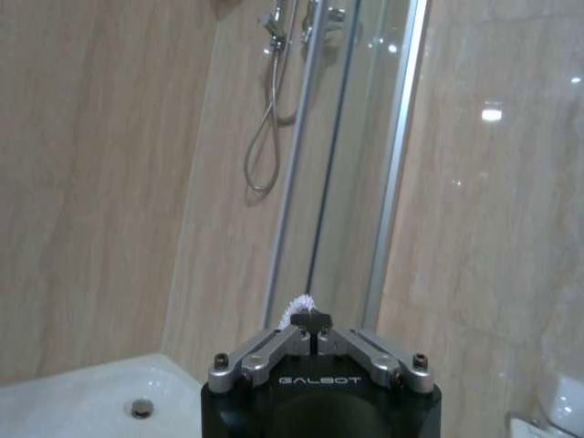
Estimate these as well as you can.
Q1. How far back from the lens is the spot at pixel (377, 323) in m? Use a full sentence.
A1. The scene depth at the spot at pixel (377, 323) is 0.672 m.

